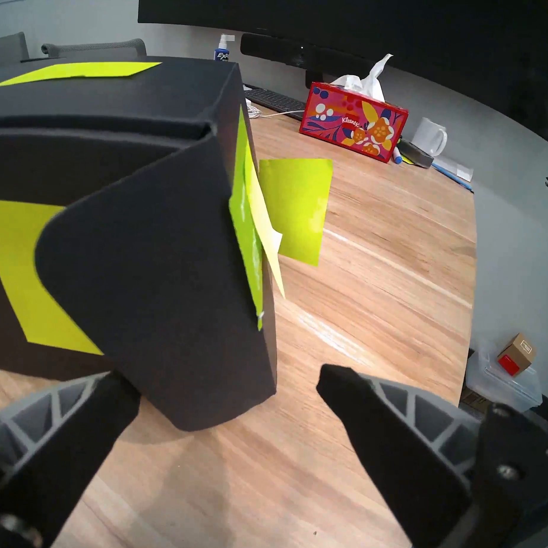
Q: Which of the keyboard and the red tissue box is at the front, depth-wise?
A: red tissue box
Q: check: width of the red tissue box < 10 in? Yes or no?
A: Yes.
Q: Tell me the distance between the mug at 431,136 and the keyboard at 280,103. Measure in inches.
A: 18.4
